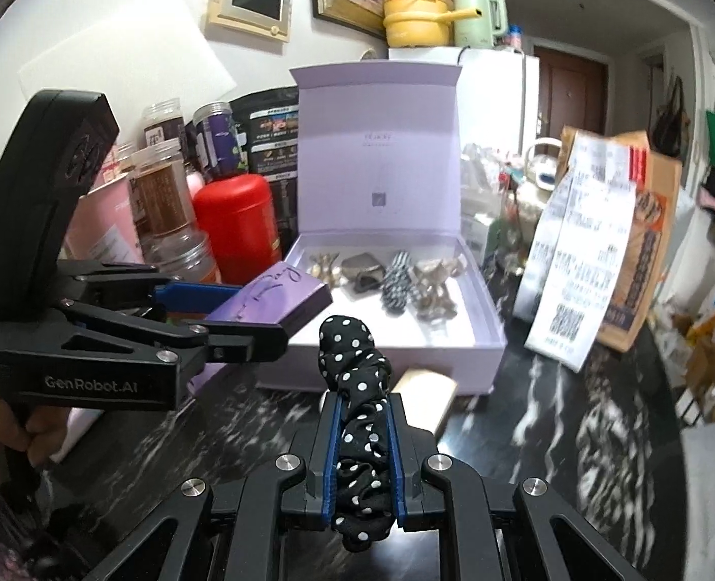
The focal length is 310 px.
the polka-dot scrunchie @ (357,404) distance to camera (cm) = 10.6
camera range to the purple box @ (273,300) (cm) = 16.3
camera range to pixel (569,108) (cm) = 254.4
